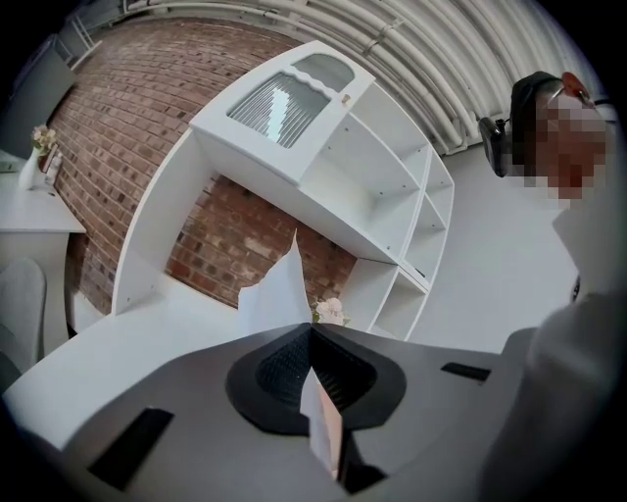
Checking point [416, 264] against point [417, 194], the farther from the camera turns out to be point [416, 264].
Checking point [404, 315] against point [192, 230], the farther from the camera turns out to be point [404, 315].
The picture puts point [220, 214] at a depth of 52.3cm.
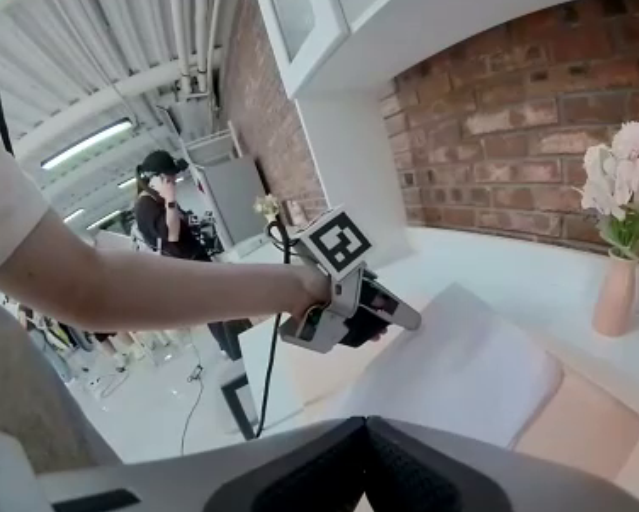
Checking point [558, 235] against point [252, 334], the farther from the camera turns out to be point [252, 334].
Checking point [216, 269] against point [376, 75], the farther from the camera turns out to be point [376, 75].
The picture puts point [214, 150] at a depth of 305.8cm.
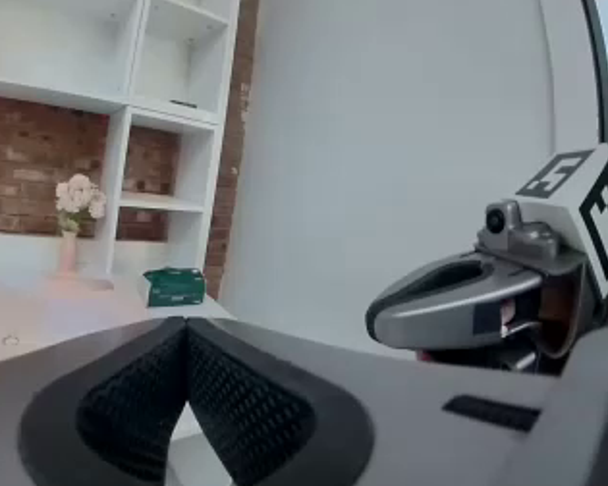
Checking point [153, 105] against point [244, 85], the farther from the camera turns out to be point [244, 85].
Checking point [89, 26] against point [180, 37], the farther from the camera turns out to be point [180, 37].
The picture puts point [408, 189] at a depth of 85.3cm.
